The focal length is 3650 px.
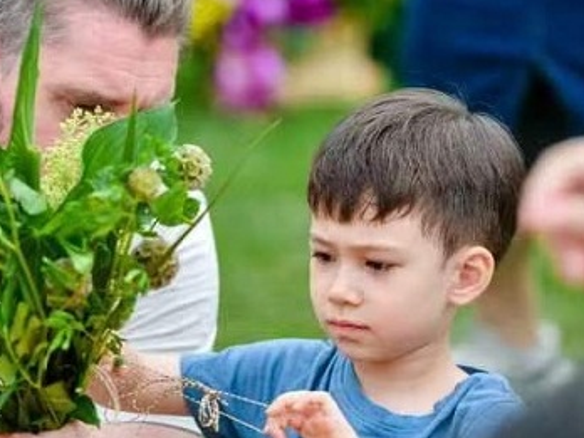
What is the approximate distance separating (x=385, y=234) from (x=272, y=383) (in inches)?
14.3

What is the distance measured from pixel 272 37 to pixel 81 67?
304 inches

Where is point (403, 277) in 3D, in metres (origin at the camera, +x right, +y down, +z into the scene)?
(0.13, 0.07, 4.23)

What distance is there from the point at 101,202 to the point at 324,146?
2.09 feet

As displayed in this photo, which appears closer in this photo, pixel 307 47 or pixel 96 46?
pixel 96 46

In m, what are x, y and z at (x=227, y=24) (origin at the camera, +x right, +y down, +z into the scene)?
(-0.22, -0.66, 12.32)

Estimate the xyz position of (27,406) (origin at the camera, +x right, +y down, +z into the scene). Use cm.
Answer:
(-29, 21, 401)

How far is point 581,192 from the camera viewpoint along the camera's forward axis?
2.46 meters

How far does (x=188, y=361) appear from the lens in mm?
4573

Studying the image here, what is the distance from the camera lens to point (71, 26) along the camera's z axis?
4986 mm

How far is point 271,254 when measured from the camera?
10167 mm

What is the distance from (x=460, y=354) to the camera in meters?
7.63

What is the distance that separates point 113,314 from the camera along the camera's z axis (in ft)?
12.9

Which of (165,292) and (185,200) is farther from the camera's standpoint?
(165,292)

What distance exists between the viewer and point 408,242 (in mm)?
4224

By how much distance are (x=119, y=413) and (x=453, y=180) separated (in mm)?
683

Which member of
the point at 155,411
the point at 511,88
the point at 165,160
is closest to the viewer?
the point at 165,160

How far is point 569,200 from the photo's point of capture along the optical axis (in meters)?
2.45

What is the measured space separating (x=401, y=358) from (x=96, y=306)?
1.72ft

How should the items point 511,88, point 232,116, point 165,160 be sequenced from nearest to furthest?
point 165,160, point 511,88, point 232,116

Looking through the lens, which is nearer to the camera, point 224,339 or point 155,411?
point 155,411

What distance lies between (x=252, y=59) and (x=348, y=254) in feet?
26.6

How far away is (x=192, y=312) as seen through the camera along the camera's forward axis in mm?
5185
